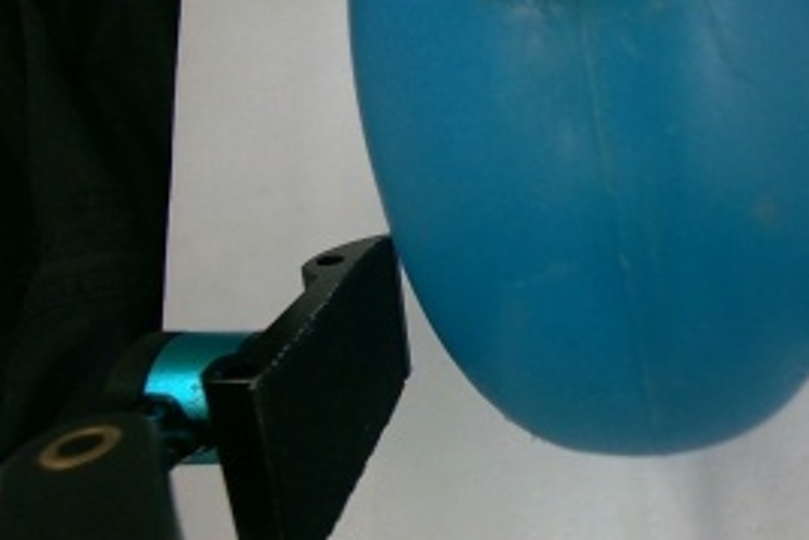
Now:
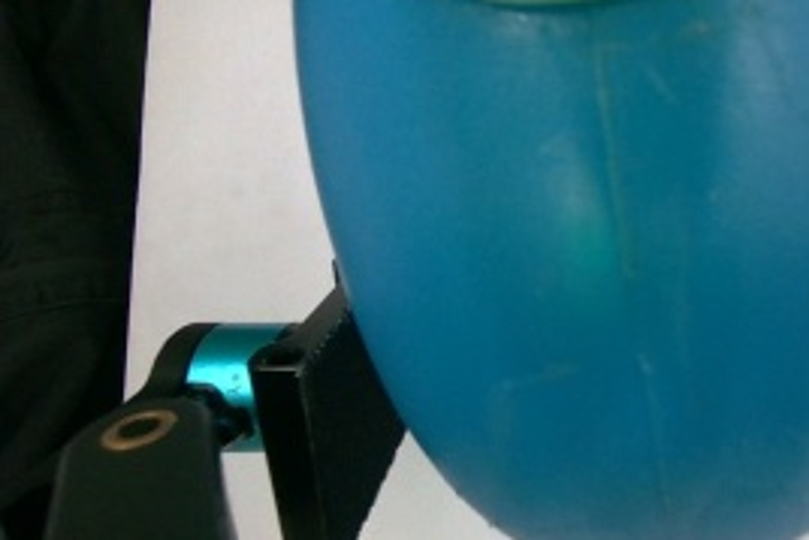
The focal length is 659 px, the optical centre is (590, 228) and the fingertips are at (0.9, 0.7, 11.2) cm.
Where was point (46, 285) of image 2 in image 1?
[85, 276]
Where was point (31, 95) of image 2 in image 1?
[69, 101]
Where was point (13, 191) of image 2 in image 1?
[53, 190]
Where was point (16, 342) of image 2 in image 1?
[57, 330]
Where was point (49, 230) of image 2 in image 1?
[87, 226]
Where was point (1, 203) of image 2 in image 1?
[41, 201]
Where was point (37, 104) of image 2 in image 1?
[75, 110]
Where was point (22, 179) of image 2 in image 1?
[61, 179]
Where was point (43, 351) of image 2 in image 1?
[82, 338]
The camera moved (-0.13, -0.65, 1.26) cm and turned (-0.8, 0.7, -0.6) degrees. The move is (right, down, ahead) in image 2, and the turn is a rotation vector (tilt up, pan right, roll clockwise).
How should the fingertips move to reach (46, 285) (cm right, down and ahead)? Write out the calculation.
In image 1: (85, 276)
Lens distortion: small
With the camera's turn undone = (85, 276) rotated by (0.8, -0.7, 0.6) degrees = (72, 262)
Parallax in x = 72 - 46 = 26 px
Pixels from centre = 72 - 590 = -518 px
Depth = (focal length * move right - pixels from centre * move ahead) / parallax = (659 * (-0.13) - (-518) * 1.26) / 26 = (-85.67 - (-652.68)) / 26 = 567.01 / 26 = 21.8 cm
Right of the camera ~ -18.2 cm
Down from the camera ~ 1.9 cm
From the fingertips = (right, down, depth) - fingertips = (-18.2, 1.9, 21.8) - (0.9, 0.7, 11.2) = (-19.1, 1.2, 10.6) cm
Would the fingertips close on that exact spot? no
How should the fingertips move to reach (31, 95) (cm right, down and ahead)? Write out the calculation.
In image 1: (69, 101)
Lens distortion: small, but the shift is too small to rely on once the turn is undone
Estimated depth ~ 24.5 cm
Right of the camera ~ -21.0 cm
Down from the camera ~ -5.0 cm
From the fingertips = (right, down, depth) - fingertips = (-21.0, -5.0, 24.5) - (0.9, 0.7, 11.2) = (-21.9, -5.7, 13.3) cm
Would the fingertips close on that exact spot? no
